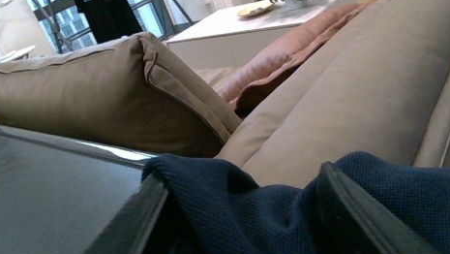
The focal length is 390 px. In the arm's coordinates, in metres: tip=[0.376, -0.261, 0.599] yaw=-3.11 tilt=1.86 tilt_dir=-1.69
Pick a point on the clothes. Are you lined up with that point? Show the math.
Clothes: pixel (254, 242)
Spot straight below the gripper: (251, 187)
Error right in the image ≈ -0.005 m
Error up in the image ≈ -0.018 m
Image right, in the arm's axes = (cos(yaw), sin(yaw)) = (cos(-3.11), sin(-3.11)) = (-1.000, -0.032)
Image up, in the arm's axes = (-sin(yaw), cos(yaw)) = (0.032, -1.000)
Move = error right * image right + error up * image up = -0.005 * (-1.000, -0.032) + (-0.018) * (0.032, -1.000) = (0.004, 0.018) m
Target = tip + move = (0.376, -0.261) + (0.004, 0.018) = (0.380, -0.243) m
Distance to move = sqrt(0.004^2 + 0.018^2) = 0.018 m
Lined up (within 0.02 m)? 0.018 < 0.02, so yes
